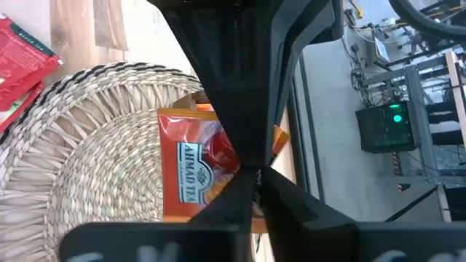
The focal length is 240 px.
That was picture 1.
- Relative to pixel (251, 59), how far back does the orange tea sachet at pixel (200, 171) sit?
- 21 mm
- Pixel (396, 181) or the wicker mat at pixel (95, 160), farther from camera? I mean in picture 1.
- pixel (396, 181)
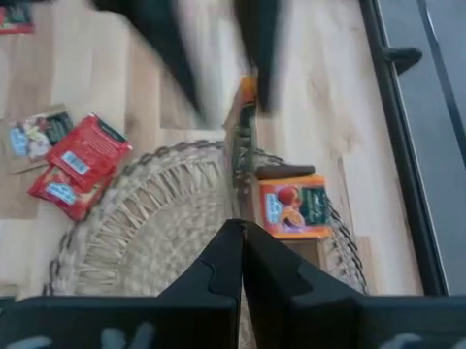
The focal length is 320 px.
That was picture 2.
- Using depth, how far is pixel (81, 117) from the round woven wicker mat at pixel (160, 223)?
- 159 mm
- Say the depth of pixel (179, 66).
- 106 mm
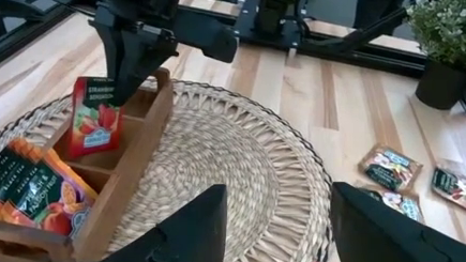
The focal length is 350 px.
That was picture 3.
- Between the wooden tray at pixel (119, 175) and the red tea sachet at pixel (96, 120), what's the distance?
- 64 mm
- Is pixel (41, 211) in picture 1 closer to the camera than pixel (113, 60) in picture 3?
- yes
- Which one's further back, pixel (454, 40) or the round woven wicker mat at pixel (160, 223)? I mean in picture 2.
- pixel (454, 40)
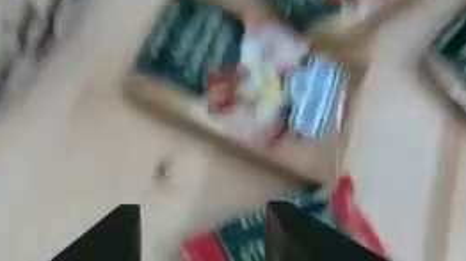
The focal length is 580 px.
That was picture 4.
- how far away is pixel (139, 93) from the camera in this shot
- 182 mm
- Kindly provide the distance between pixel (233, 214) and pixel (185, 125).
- 32 mm
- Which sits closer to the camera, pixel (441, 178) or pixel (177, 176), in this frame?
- pixel (177, 176)
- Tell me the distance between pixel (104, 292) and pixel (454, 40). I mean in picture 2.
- 2530 mm
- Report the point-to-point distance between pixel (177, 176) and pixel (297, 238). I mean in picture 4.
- 91 mm
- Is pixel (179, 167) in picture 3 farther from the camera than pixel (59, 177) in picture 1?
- yes
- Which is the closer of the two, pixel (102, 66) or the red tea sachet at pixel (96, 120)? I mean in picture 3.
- the red tea sachet at pixel (96, 120)
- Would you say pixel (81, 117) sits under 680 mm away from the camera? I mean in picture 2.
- yes
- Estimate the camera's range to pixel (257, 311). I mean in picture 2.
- 82 mm
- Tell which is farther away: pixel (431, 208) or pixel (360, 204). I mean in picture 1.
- pixel (431, 208)
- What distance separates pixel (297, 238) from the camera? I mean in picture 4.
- 89 mm
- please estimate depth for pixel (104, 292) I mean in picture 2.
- 318 mm
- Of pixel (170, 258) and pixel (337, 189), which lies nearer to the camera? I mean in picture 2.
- pixel (170, 258)
